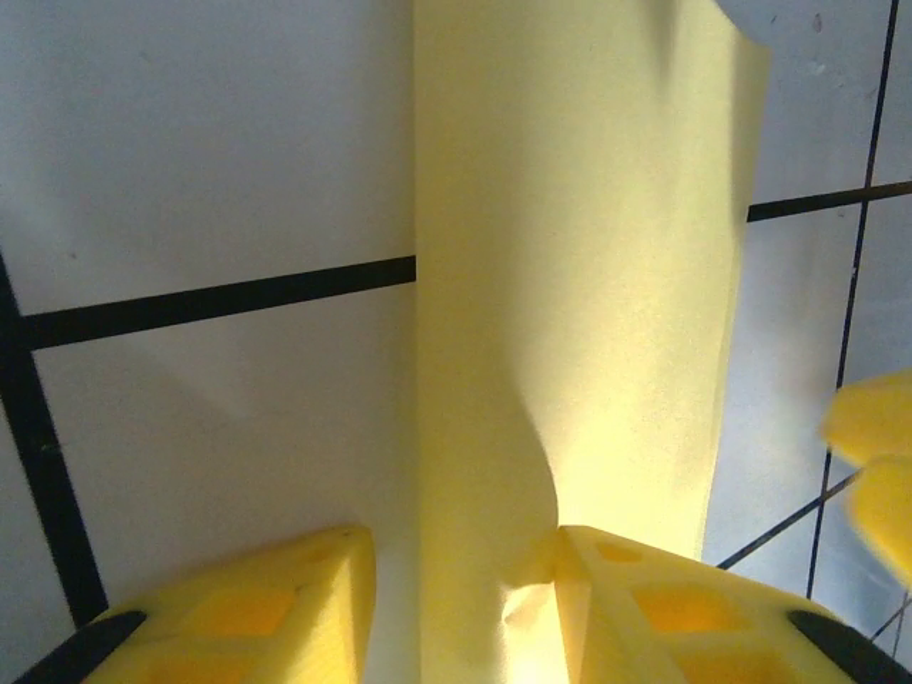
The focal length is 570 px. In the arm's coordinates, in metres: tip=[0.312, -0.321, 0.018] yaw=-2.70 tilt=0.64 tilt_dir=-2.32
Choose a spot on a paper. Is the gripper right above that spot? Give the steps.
Paper: at (583, 257)
Going straight down, the gripper lands at: (445, 537)
Offset right in the picture ≈ 0.029 m
Offset up in the picture ≈ 0.046 m
Picture right, in the arm's axes = (cos(yaw), sin(yaw)) = (cos(-2.70), sin(-2.70)) = (-0.904, -0.427)
Picture up, in the arm's axes = (-sin(yaw), cos(yaw)) = (0.427, -0.904)
Move = offset right · picture right + offset up · picture up = 0.029 · (-0.904, -0.427) + 0.046 · (0.427, -0.904) = (-0.007, -0.054) m
New position = tip + move = (0.312, -0.321) + (-0.007, -0.054) = (0.305, -0.375) m
Length of the move = √((-0.007)² + (-0.054)²) = 0.054 m
Lined up (within 0.02 m)? 0.054 ≥ 0.02, so no
